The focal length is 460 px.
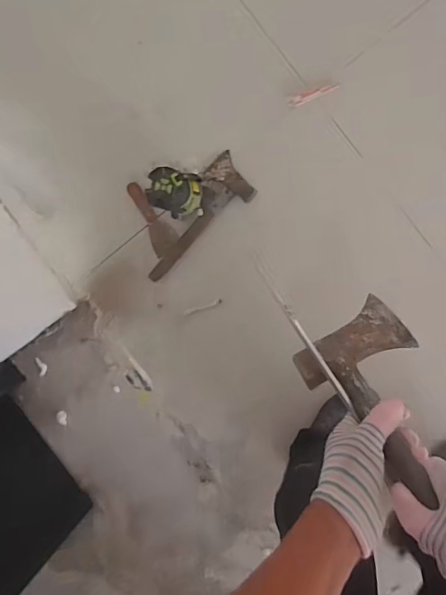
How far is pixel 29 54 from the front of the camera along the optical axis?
117.9 cm

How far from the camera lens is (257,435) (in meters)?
1.215

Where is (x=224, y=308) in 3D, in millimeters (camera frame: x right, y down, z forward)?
(8, 21, 1186)

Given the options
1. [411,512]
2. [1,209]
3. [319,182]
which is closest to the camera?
[411,512]

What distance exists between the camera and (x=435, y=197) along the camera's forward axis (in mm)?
1030

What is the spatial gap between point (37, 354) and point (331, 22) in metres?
1.114

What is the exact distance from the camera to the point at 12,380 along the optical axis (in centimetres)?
128.4

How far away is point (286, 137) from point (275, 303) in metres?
0.415

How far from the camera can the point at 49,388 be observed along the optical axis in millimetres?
1306

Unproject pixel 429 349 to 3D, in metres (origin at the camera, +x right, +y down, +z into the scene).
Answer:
(0.525, 0.127, 1.128)

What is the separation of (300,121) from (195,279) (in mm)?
464

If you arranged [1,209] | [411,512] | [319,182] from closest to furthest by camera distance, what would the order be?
[411,512] → [319,182] → [1,209]

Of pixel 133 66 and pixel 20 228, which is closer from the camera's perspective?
pixel 133 66

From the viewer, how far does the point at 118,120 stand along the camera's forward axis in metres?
1.161

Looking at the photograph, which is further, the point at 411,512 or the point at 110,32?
the point at 110,32

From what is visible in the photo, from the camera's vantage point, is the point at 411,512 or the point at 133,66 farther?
the point at 133,66

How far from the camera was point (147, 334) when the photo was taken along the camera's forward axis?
48.27 inches

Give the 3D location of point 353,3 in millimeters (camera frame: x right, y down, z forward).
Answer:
(329, -750, 1064)

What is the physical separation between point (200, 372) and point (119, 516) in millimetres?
448

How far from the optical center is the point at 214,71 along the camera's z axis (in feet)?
3.610

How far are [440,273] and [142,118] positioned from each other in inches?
32.95

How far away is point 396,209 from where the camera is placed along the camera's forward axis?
1074 millimetres

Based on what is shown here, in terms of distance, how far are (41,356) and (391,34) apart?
1183 millimetres
